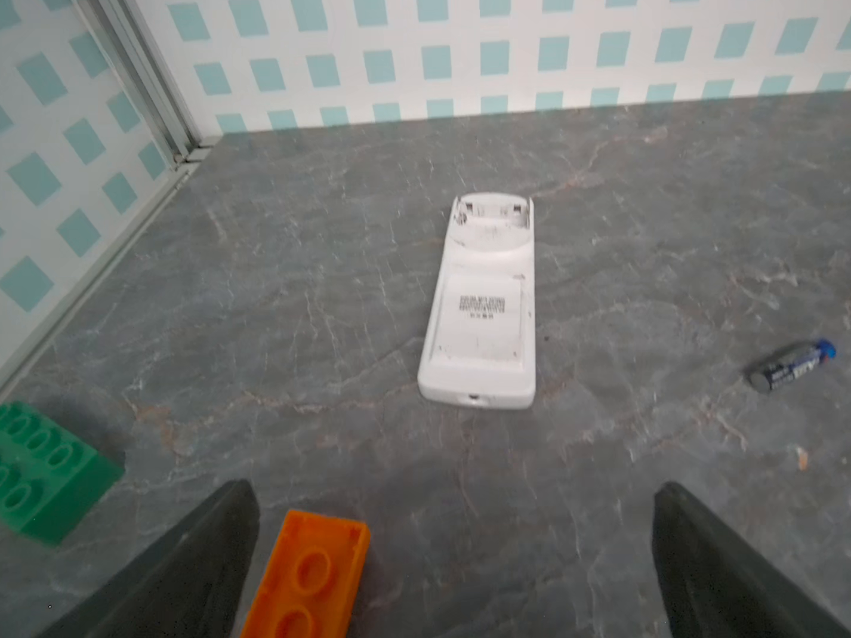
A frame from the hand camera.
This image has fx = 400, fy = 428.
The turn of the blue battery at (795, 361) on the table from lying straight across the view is 19°.
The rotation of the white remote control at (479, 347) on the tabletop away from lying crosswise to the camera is 79°.
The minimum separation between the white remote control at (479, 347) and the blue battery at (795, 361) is 10.1 centimeters.
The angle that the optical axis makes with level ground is 49°.
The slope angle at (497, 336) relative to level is 3°.
